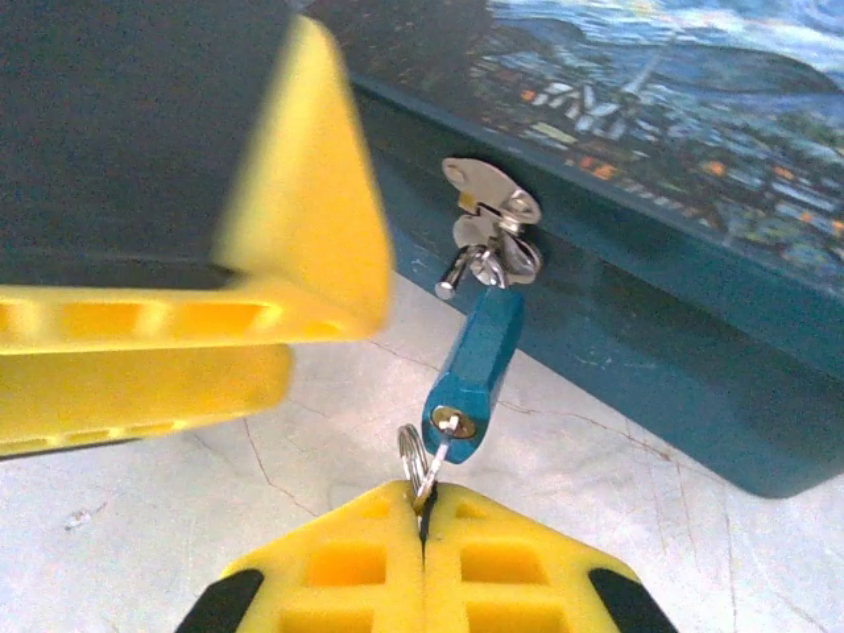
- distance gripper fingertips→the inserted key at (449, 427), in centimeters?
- 1.7cm
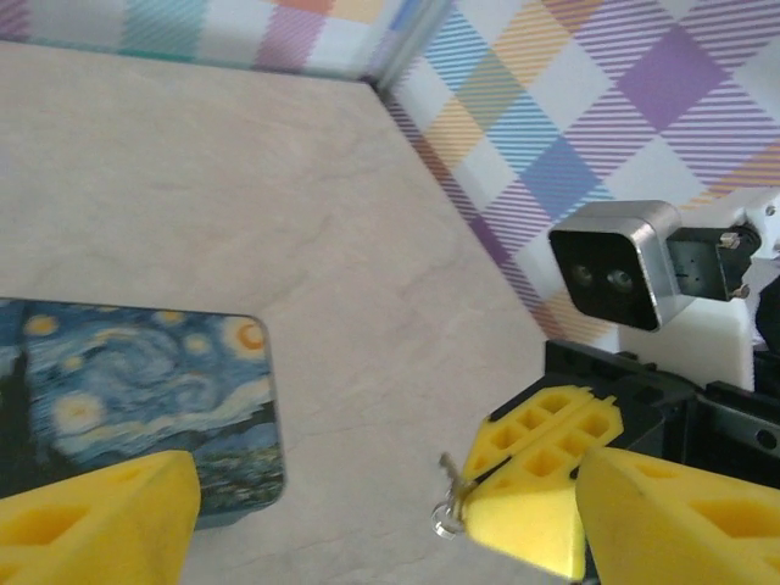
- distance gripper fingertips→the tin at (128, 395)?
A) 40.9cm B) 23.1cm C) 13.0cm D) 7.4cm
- B)
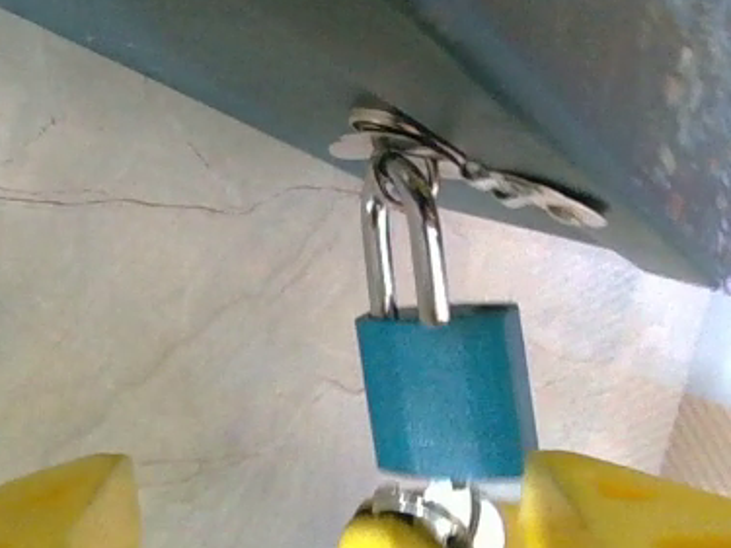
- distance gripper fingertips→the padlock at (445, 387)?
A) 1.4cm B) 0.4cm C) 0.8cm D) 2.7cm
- D)
